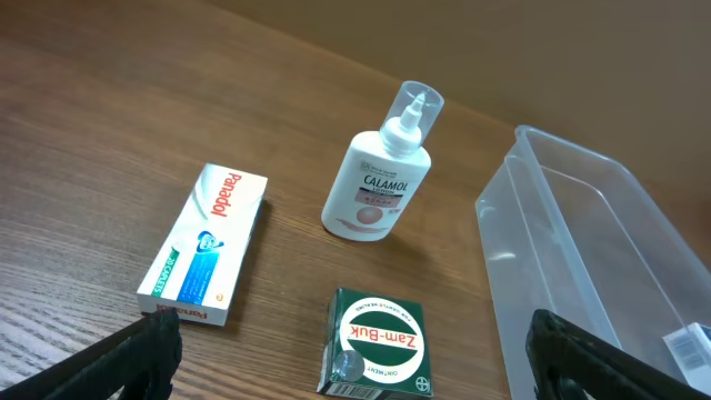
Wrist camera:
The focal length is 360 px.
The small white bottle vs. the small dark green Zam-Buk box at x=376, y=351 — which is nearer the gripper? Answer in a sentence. Looking at the small white bottle and the small dark green Zam-Buk box at x=376, y=351, the one closer to the robot's fingers is the small dark green Zam-Buk box.
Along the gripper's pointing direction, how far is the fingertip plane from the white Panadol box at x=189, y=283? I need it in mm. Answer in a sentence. The gripper's remaining advance to be level with the white Panadol box at x=189, y=283 is 99 millimeters.
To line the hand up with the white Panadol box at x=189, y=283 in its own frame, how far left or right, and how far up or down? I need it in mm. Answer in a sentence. It's 99 millimeters left and 66 millimeters down in the gripper's frame.
